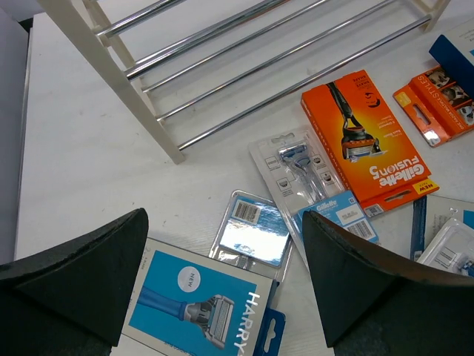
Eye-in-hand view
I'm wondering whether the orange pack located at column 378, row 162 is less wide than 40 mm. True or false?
false

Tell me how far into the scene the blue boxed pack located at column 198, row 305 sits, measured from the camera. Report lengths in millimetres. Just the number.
321

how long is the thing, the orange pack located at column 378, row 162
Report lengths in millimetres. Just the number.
191

